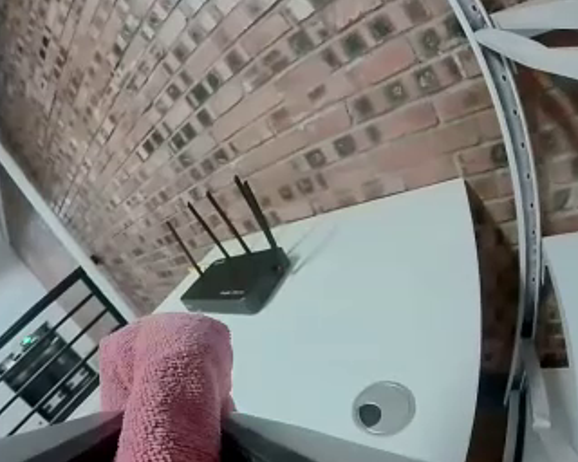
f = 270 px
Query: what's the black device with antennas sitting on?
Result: A white surface
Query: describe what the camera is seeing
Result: A pink cloth is held in front of the camera, with a black router with antennas and a googly eye on a white surface beside a brick wall.
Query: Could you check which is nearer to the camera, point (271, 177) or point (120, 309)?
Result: point (271, 177)
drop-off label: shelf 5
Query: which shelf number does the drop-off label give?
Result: Shelf 5
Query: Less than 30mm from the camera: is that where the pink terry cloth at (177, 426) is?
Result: No.
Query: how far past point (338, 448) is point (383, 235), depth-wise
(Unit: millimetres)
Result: 500
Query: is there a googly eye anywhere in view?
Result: Yes, there's one.
